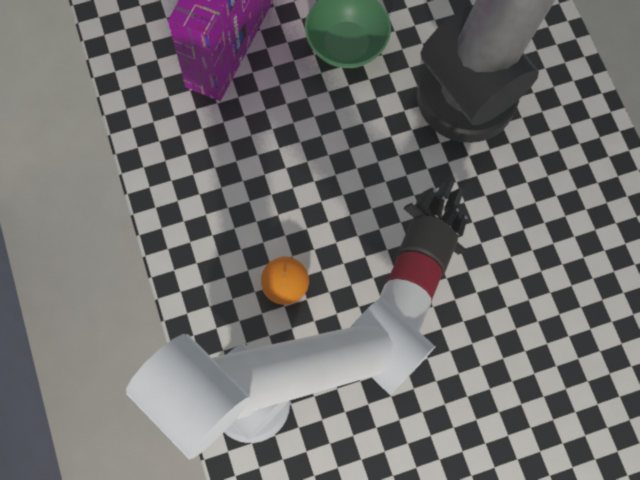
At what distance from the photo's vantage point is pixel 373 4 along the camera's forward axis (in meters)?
1.228

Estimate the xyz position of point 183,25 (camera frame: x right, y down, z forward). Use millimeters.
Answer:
(-162, -255, 1056)

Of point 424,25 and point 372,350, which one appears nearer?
point 372,350

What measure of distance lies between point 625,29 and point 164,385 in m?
1.792

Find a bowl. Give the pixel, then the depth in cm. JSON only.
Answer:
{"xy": [348, 31], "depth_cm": 124.9}

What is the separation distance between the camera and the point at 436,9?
1267 mm

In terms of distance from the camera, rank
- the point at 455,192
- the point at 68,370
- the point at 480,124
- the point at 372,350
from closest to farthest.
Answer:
the point at 372,350 < the point at 455,192 < the point at 480,124 < the point at 68,370

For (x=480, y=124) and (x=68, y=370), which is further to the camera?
(x=68, y=370)

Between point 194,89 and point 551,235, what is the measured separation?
518 millimetres

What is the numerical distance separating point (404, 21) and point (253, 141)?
0.281 metres

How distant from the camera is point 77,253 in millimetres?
1967

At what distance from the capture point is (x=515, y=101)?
1163 millimetres

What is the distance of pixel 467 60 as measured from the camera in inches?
42.52

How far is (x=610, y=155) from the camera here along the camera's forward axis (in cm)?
120.3

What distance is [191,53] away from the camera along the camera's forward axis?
43.89 inches

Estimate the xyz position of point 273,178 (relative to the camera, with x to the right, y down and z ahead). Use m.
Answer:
(-0.062, -0.082, 1.184)

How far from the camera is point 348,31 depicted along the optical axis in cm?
124.9

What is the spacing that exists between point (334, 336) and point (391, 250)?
11.54 inches
